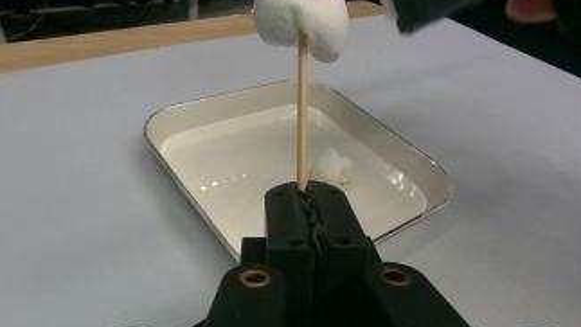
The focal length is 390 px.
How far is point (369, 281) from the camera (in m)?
0.070
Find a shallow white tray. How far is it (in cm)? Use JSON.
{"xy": [220, 137], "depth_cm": 26.6}
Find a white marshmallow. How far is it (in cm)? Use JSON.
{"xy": [292, 9], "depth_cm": 9.7}
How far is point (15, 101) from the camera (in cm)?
27.0
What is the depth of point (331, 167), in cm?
23.1
